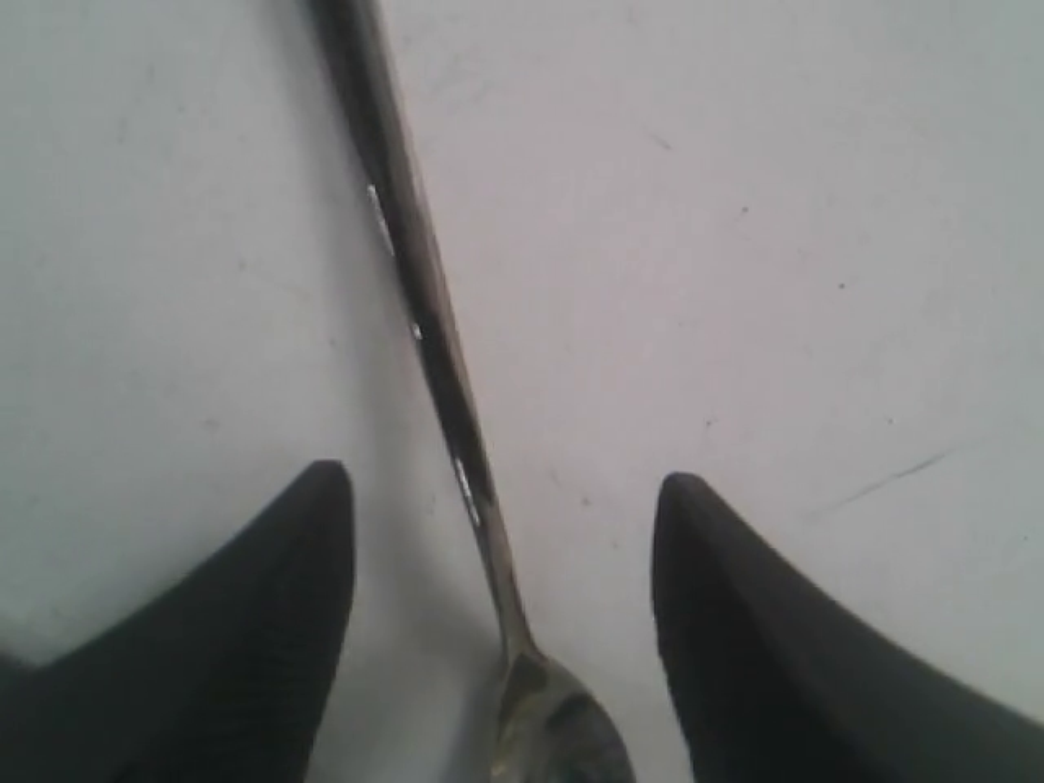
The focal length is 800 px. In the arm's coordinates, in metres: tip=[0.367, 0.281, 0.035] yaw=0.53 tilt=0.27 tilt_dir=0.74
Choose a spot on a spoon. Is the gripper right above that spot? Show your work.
Spoon: at (434, 349)
Spot straight below the gripper: (474, 485)
Offset right in the image ≈ -0.007 m
Offset up in the image ≈ 0.025 m
Image right, in the arm's axes = (cos(yaw), sin(yaw)) = (cos(0.53), sin(0.53)) = (0.863, 0.506)
Image up, in the arm's axes = (-sin(yaw), cos(yaw)) = (-0.506, 0.863)
Move = offset right · image right + offset up · image up = -0.007 · (0.863, 0.506) + 0.025 · (-0.506, 0.863) = (-0.019, 0.018) m
Target = tip + move = (0.367, 0.281) + (-0.019, 0.018) = (0.348, 0.299) m
Length of the move = √((-0.019)² + 0.018²) = 0.026 m
Lined up (within 0.02 m)? 0.026 ≥ 0.02, so no
